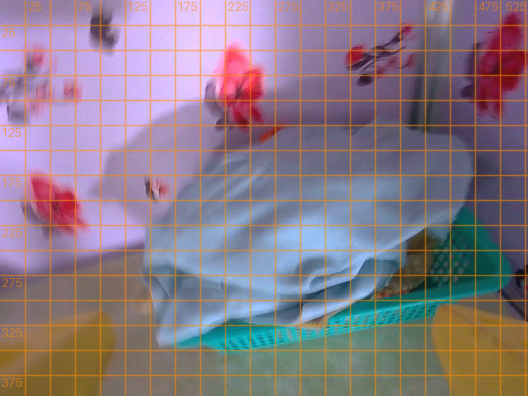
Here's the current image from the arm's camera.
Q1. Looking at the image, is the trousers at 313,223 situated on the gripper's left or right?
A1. Right.

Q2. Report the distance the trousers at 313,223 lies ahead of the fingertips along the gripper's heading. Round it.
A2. 18 cm.

